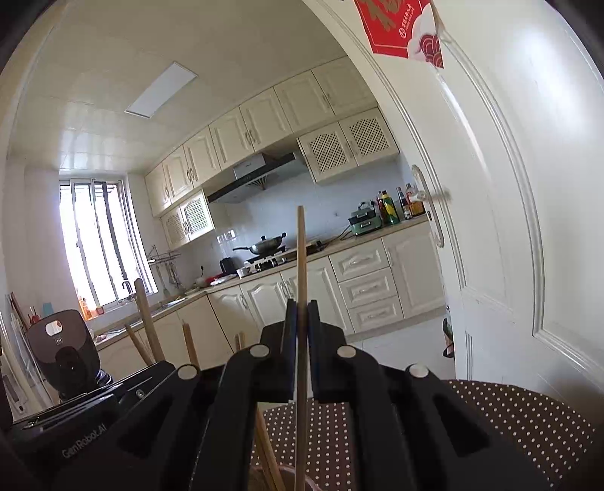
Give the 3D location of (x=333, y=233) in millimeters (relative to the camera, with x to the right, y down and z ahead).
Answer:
(294, -128, 2131)

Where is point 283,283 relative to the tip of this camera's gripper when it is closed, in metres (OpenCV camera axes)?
(-0.142, 0.237, 1.645)

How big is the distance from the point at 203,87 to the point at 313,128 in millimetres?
984

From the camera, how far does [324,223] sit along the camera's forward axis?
2143 millimetres

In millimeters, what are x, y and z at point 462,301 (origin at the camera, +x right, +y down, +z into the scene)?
(460, 157, 545)

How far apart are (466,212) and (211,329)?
2.04m

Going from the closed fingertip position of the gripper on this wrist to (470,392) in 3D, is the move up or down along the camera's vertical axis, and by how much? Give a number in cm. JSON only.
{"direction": "down", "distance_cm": 14.2}

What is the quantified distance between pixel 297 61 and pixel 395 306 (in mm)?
2086

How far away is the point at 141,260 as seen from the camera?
6.640 feet

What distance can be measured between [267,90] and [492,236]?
2.06m

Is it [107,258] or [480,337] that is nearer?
[480,337]

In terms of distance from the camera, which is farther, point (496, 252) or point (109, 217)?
point (109, 217)

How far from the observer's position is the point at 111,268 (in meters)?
1.69

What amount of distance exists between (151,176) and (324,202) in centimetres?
199.1

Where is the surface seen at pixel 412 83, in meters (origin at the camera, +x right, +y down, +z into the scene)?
(0.248, -0.369, 0.388)

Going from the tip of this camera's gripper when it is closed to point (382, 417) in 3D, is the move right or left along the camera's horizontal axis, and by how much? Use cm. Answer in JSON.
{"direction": "right", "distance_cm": 2.2}

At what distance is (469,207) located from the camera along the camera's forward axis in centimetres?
39.9

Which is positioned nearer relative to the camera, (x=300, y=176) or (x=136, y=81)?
(x=136, y=81)

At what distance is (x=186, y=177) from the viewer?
81.60 inches

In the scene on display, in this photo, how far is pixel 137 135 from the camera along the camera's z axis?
1.56 meters

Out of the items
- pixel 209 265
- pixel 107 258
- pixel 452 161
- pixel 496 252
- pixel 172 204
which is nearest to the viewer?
pixel 496 252

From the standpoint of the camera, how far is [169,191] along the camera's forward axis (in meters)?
2.16

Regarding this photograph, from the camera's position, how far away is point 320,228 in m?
2.16

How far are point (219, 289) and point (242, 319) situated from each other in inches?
12.82

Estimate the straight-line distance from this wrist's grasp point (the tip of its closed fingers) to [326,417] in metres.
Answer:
0.25

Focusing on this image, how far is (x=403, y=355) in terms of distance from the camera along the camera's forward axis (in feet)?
4.18

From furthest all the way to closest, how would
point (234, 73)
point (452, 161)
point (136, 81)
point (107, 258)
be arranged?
point (107, 258) → point (234, 73) → point (136, 81) → point (452, 161)
